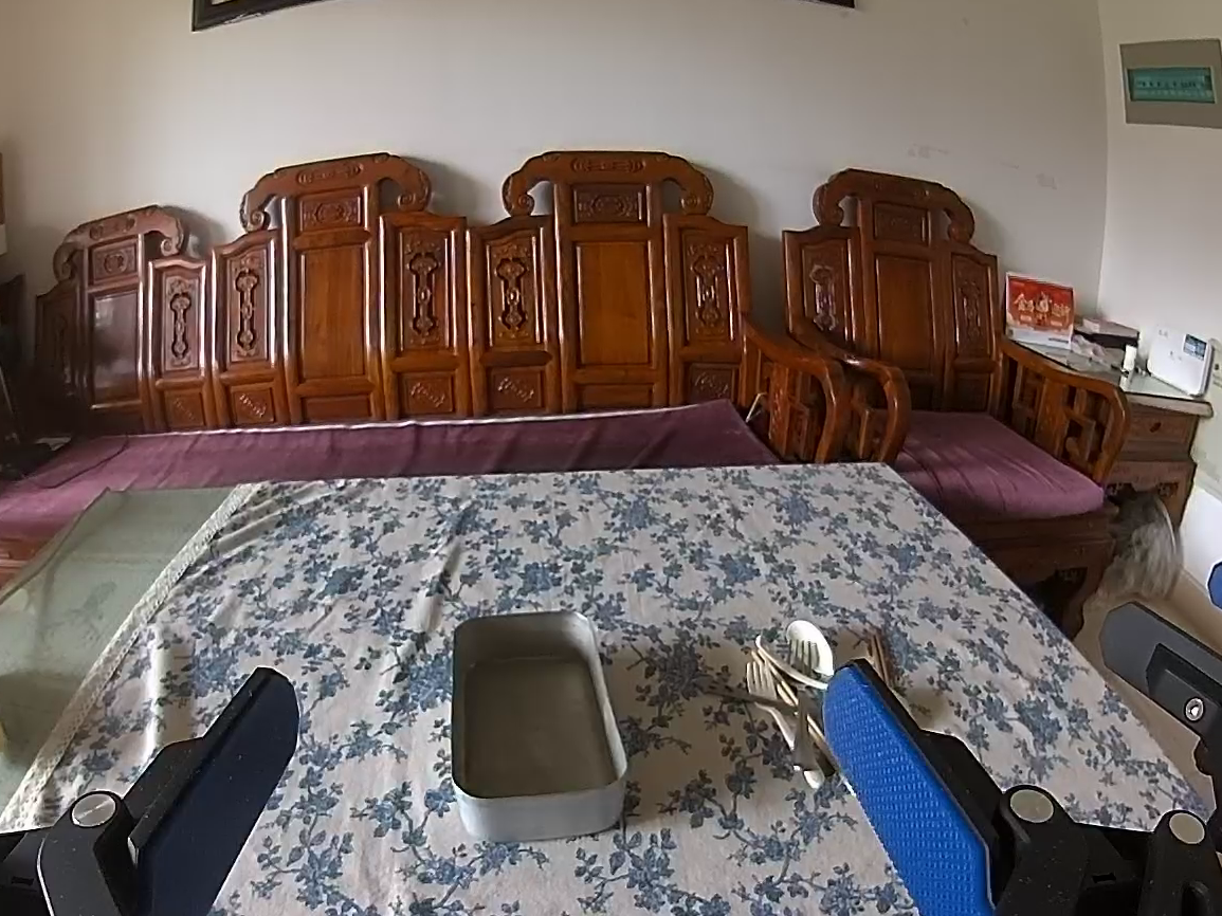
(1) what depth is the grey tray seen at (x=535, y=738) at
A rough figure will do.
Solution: 51 cm
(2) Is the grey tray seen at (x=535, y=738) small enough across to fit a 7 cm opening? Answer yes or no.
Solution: no
